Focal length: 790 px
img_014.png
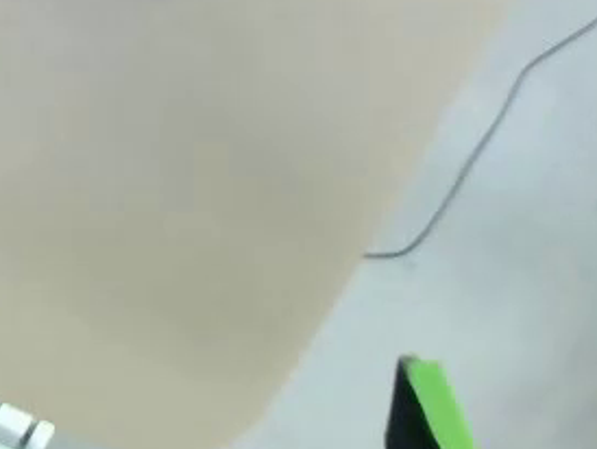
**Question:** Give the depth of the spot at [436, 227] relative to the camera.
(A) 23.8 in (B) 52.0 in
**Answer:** (B)

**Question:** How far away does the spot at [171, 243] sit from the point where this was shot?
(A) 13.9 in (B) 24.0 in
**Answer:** (A)

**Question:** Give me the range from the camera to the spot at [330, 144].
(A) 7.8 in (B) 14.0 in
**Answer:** (B)

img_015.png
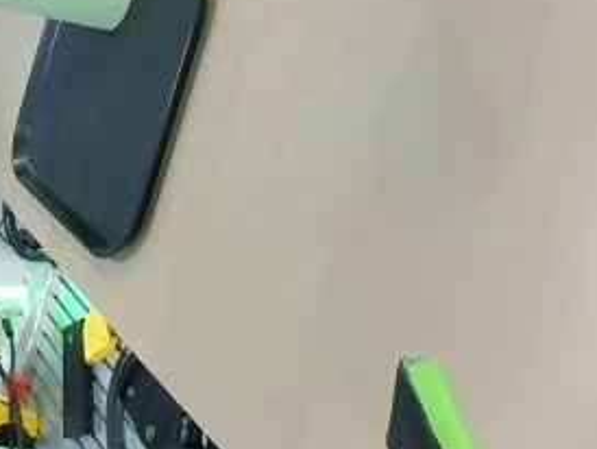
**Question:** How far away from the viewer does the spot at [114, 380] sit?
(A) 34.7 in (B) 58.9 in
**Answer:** (A)

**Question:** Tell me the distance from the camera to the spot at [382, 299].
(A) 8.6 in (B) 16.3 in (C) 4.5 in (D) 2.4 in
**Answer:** (B)

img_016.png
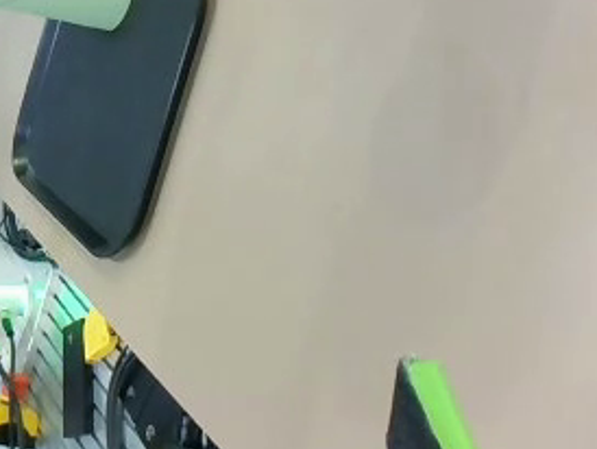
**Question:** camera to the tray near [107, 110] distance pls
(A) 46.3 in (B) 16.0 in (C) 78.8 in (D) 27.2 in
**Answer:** (D)

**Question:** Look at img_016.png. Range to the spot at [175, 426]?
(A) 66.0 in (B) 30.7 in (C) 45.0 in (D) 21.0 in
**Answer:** (B)

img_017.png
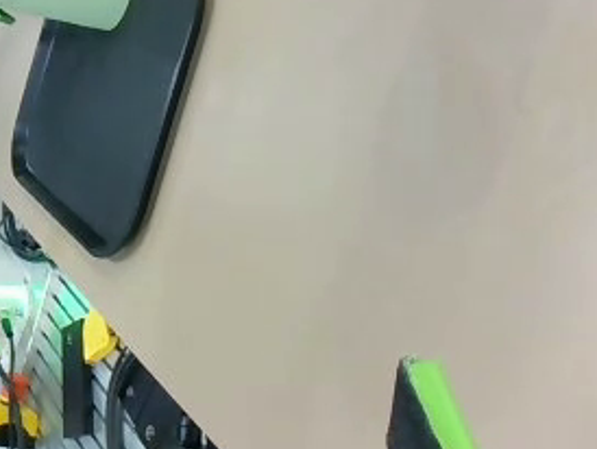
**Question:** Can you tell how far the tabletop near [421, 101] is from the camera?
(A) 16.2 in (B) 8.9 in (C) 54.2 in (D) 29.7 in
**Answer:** (A)

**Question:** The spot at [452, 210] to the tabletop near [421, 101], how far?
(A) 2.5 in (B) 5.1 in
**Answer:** (A)

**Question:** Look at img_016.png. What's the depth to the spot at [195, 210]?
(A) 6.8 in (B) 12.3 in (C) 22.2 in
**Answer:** (C)

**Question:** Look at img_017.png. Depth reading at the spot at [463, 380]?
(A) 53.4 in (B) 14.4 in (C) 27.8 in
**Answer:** (B)

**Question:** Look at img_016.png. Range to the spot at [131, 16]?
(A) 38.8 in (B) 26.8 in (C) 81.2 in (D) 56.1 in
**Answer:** (B)

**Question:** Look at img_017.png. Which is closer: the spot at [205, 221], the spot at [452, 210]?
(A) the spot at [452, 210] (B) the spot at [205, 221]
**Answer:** (A)

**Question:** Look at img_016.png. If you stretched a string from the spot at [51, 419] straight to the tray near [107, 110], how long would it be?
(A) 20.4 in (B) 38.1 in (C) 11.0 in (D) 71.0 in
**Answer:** (A)

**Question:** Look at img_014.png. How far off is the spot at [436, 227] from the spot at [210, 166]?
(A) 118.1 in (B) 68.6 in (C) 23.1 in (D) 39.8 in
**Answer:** (D)

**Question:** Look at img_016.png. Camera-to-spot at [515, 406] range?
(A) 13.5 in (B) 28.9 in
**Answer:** (A)

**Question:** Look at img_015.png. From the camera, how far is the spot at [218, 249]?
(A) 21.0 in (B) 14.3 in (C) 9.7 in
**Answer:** (A)

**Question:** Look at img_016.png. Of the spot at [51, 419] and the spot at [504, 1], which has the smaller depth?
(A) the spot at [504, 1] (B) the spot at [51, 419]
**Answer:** (A)

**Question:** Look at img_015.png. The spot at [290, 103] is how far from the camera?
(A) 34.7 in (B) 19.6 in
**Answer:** (B)

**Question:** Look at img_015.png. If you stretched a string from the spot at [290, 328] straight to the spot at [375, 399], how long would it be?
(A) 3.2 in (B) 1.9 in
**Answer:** (A)

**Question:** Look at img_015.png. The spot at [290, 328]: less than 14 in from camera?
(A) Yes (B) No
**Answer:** (B)

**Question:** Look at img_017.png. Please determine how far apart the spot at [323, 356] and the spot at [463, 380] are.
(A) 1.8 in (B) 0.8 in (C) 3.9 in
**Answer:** (C)

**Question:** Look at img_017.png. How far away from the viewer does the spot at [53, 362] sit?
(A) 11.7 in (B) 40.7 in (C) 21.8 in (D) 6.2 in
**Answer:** (B)

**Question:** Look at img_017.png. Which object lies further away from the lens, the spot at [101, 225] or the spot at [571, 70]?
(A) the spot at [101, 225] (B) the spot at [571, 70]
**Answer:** (A)

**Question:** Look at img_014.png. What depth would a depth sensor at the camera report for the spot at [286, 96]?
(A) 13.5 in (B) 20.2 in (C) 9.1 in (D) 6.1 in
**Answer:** (A)

